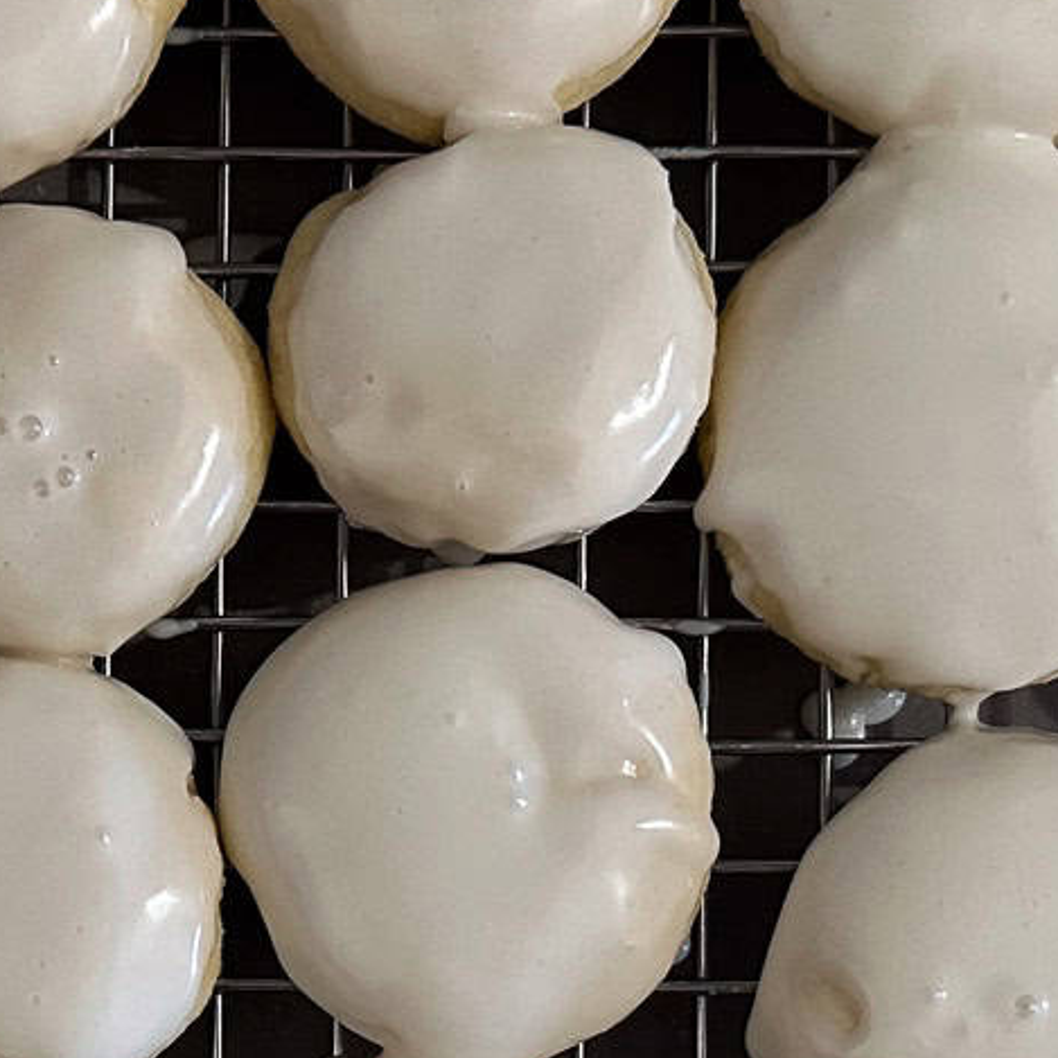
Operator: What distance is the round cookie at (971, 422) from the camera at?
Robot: 31.3 centimeters
